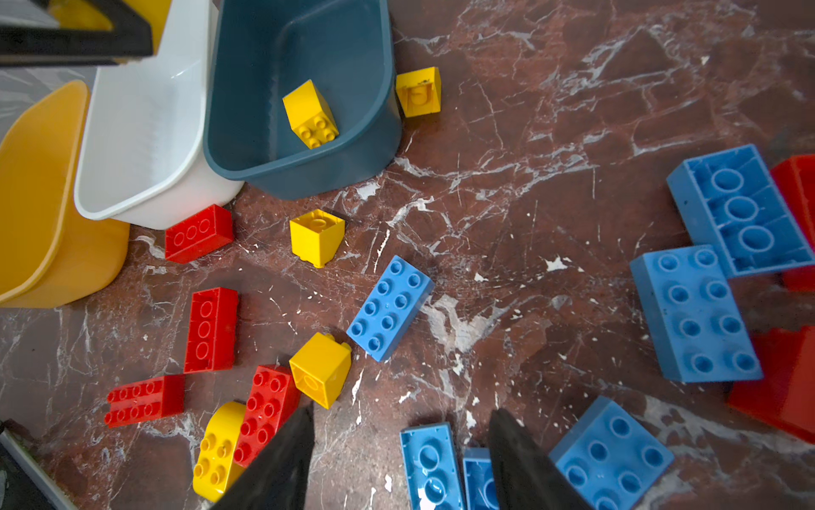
Question: Pick the item nearer the photo's left edge: the red lego at (193, 238) or the long blue lego at (386, 315)?
1. the red lego 2. the long blue lego
Answer: 1

Question: From the viewpoint of someone looking back toward the camera, is the yellow lego at (321, 362) right of the red lego at (193, 238)?
1. no 2. yes
Answer: 1

